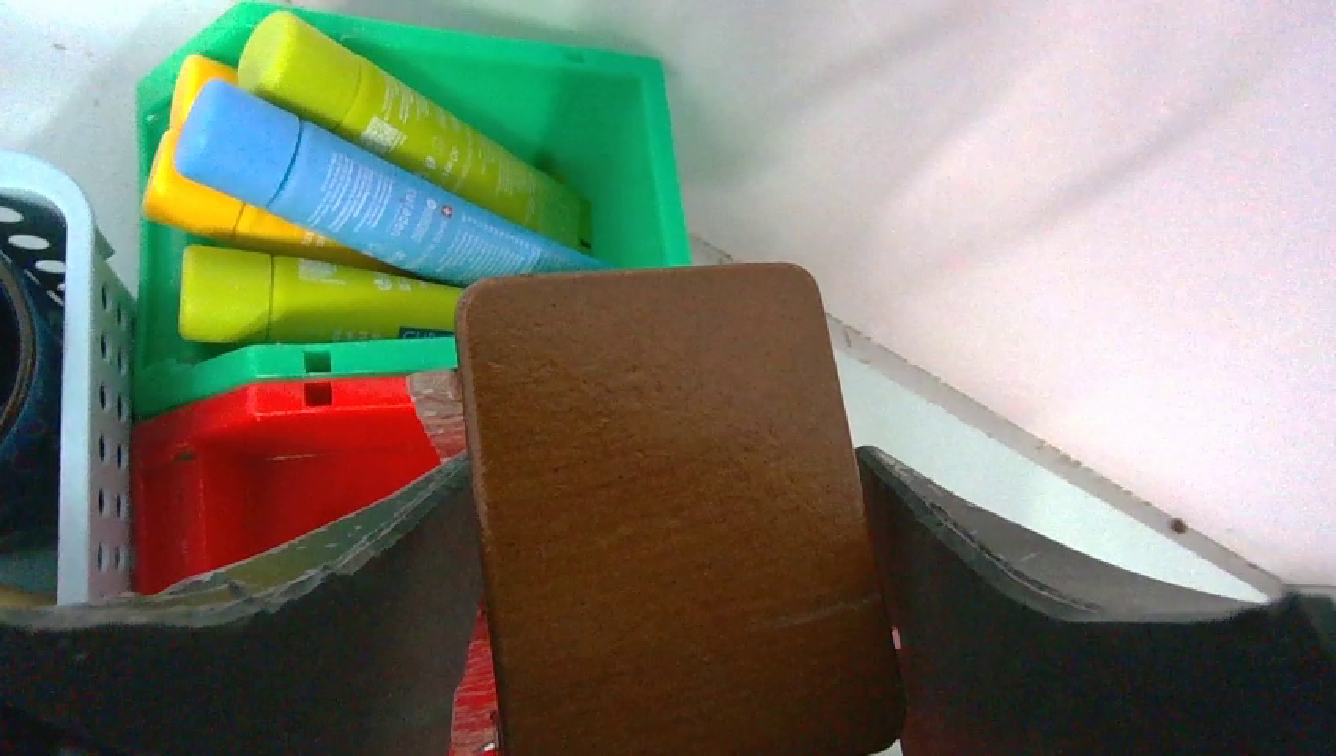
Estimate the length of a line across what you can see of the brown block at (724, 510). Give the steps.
Real size ≈ 5.6 cm
Opposite edges: (483, 539), (860, 495)
Size in the image = sqrt((860 - 483)^2 + (539 - 495)^2) = 380 px
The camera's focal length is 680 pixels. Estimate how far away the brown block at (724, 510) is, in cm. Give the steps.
Depth = focal length * real size / size in the image = 680 * 5.6 / 380 = 10.0 cm
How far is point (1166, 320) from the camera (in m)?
0.303
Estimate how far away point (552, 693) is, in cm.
8.9
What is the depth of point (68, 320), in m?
0.165
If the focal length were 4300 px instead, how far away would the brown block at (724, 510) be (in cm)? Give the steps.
Depth = focal length * real size / size in the image = 4300 * 5.6 / 380 = 63.4 cm
